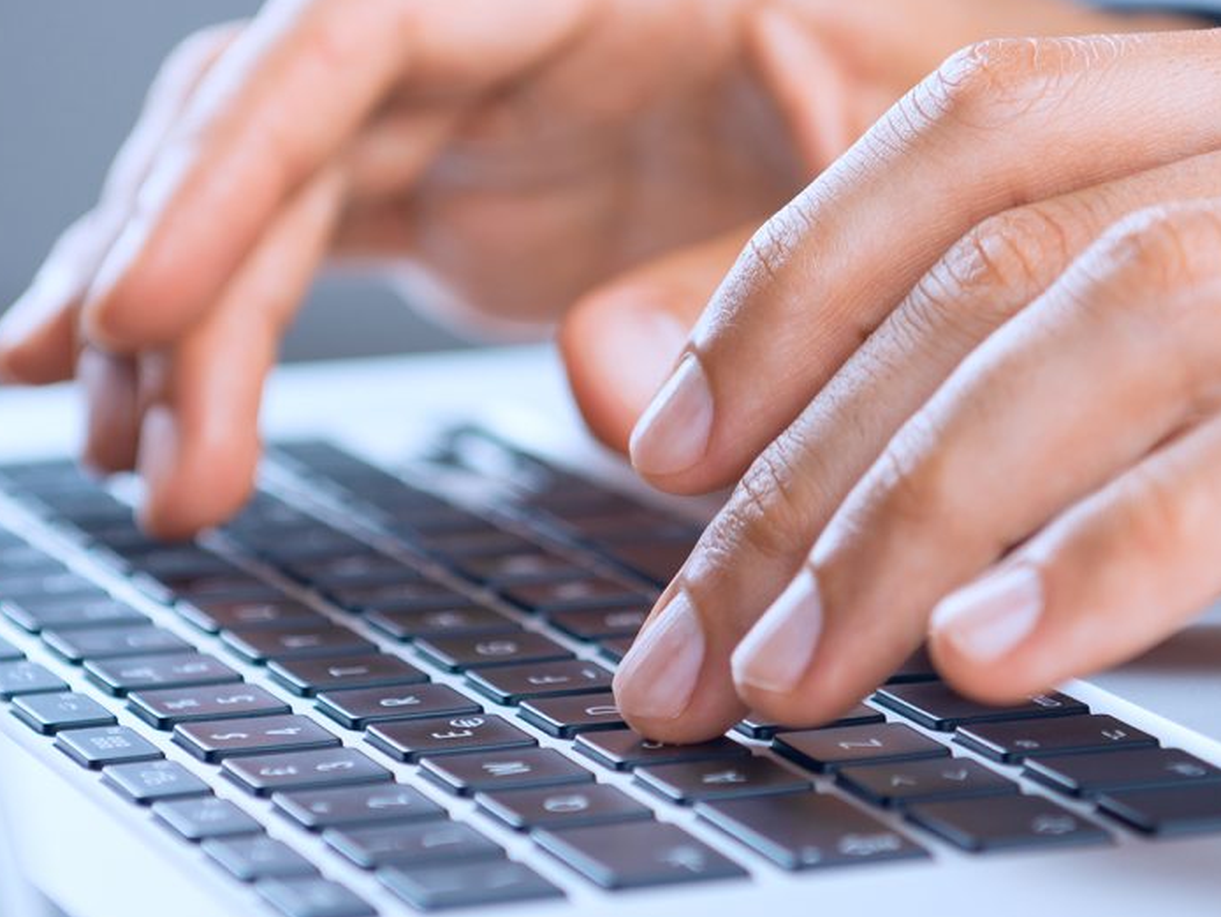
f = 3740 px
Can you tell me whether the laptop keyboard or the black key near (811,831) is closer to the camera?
the black key
